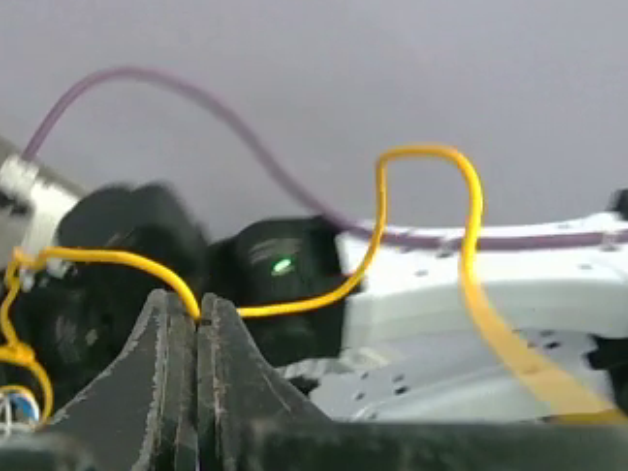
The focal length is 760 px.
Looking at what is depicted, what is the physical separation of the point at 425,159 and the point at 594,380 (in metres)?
0.33

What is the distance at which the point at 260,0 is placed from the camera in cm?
72.1

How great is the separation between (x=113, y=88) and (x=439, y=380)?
18.93 inches

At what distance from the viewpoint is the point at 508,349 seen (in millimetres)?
481

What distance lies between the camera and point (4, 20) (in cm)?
77.4

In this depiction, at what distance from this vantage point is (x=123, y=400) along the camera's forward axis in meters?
0.09

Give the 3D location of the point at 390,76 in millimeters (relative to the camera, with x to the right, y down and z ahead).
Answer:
(71, -152, 740)

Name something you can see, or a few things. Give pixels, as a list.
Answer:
- yellow cable (311, 299)

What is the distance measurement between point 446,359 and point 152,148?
0.46 m

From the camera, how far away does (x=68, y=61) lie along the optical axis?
78.5cm

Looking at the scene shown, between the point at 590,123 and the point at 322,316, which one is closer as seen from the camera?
the point at 322,316

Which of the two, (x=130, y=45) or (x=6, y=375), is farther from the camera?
(x=130, y=45)

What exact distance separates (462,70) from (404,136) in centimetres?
8.6

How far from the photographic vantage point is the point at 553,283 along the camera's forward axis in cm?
43.8

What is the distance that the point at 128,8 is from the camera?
74.6 cm

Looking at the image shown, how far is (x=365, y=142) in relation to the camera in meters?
0.78

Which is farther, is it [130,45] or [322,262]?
[130,45]

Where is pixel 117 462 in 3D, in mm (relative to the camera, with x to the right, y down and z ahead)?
(-18, 21, 69)
